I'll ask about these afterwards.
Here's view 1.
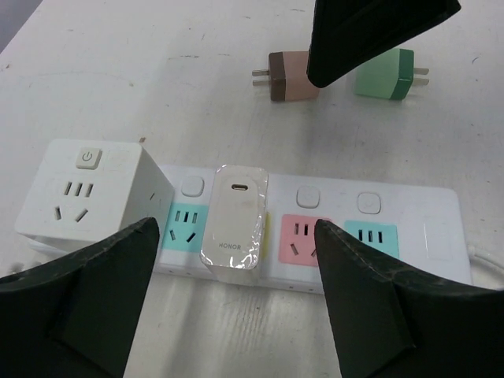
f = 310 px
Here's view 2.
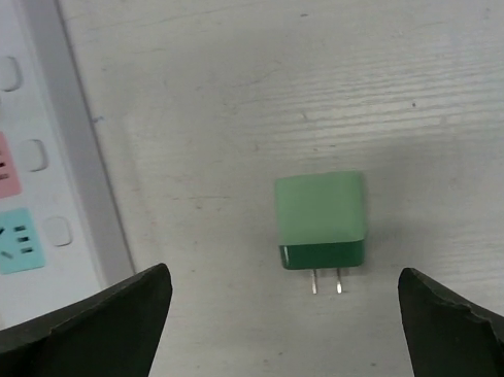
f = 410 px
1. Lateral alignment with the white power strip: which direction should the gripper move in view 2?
Left
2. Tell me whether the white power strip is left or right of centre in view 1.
Right
